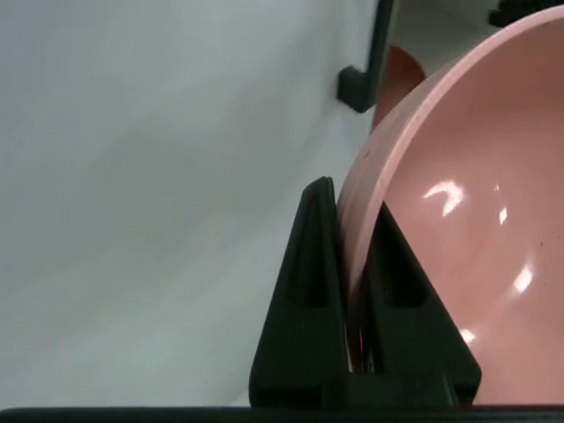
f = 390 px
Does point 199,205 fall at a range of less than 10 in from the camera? yep
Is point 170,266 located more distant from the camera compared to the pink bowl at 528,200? yep
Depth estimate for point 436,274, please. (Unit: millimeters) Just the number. 163
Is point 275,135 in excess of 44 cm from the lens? nope
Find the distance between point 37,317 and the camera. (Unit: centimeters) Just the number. 15.8
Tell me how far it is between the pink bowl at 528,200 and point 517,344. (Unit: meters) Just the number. 0.065
